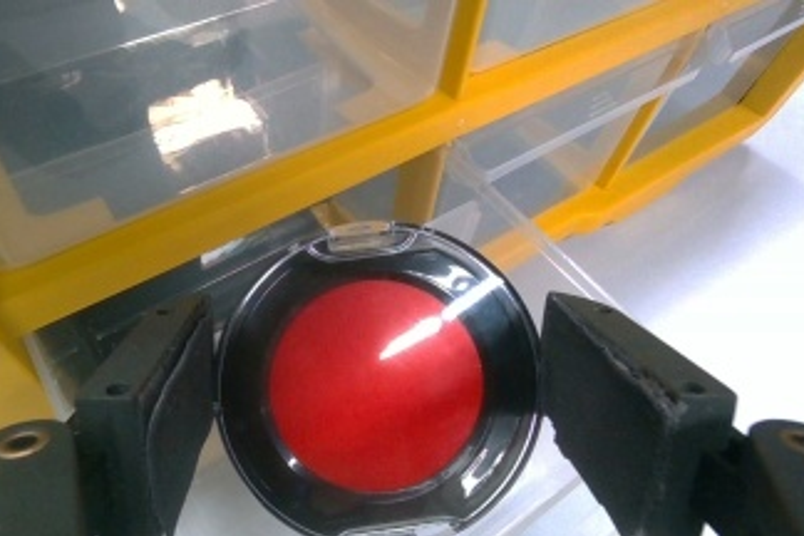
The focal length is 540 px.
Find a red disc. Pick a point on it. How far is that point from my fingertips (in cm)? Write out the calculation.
Where the fingertips would meet: at (371, 333), depth ≈ 11.4 cm
Red disc: at (375, 383), depth ≈ 8.5 cm
Ahead = object depth - fingertip depth = 8.5 - 11.4 = -2.9 cm
Right of the fingertips ≈ -0.2 cm
Down from the fingertips ≈ 0.6 cm
Straight-line distance = √(ahead² + right² + down²) = √((-2.9)² + (-0.2)² + 0.6²) = 3.0 cm
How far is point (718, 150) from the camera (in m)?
0.287
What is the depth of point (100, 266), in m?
0.111
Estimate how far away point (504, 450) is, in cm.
8.7
